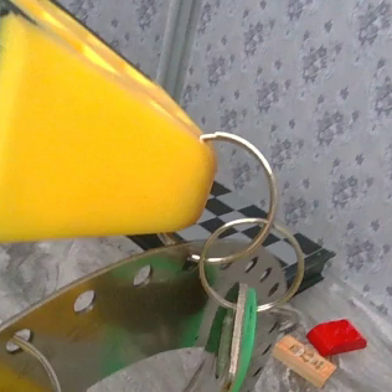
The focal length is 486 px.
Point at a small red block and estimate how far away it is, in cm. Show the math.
Position in the image: (334, 335)
Edges: (332, 320), (340, 354)
Size in the image = sqrt((340 - 332)^2 + (354 - 320)^2) = 35 px
Real size ≈ 3.8 cm
Depth = focal length * real size / size in the image = 486 * 3.8 / 35 = 52.8 cm
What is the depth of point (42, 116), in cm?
7.0
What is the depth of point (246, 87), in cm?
74.2
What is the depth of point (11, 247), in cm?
58.1
